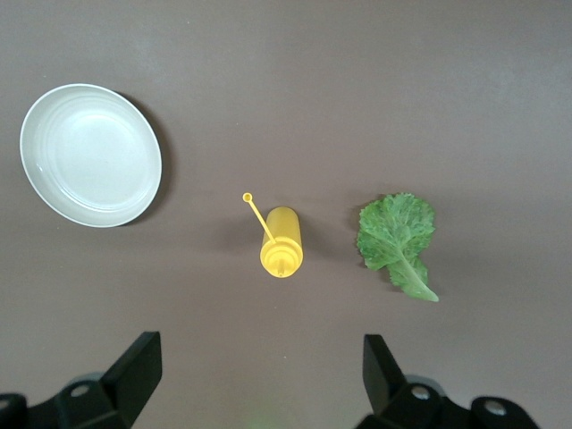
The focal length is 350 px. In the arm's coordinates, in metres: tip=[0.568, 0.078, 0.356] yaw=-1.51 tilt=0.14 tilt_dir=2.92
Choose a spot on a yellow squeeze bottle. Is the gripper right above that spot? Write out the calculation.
Yellow squeeze bottle: pixel (281, 246)
Spot straight below the gripper: (287, 196)
Error right in the picture ≈ -0.003 m
Error up in the picture ≈ -0.026 m
Picture right, in the arm's axes = (cos(yaw), sin(yaw)) = (cos(-1.51), sin(-1.51)) = (0.061, -0.998)
Picture up, in the arm's axes = (-sin(yaw), cos(yaw)) = (0.998, 0.061)
Move = error right × picture right + error up × picture up = -0.003 × (0.061, -0.998) + (-0.026) × (0.998, 0.061) = (-0.026, 0.001) m
Goal = tip + move = (0.568, 0.078) + (-0.026, 0.001) = (0.542, 0.079) m
Length of the move = √((-0.026)² + 0.001²) = 0.026 m
Lined up (within 0.02 m)? 0.026 ≥ 0.02, so no
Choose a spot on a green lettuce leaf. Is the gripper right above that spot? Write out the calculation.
Green lettuce leaf: pixel (398, 237)
Spot straight below the gripper: (287, 196)
Error right in the picture ≈ 0.161 m
Error up in the picture ≈ -0.056 m
Picture right, in the arm's axes = (cos(yaw), sin(yaw)) = (cos(-1.51), sin(-1.51)) = (0.061, -0.998)
Picture up, in the arm's axes = (-sin(yaw), cos(yaw)) = (0.998, 0.061)
Move = error right × picture right + error up × picture up = 0.161 × (0.061, -0.998) + (-0.056) × (0.998, 0.061) = (-0.046, -0.164) m
Goal = tip + move = (0.568, 0.078) + (-0.046, -0.164) = (0.522, -0.086) m
Length of the move = √((-0.046)² + (-0.164)²) = 0.170 m
Lined up (within 0.02 m)? 0.170 ≥ 0.02, so no
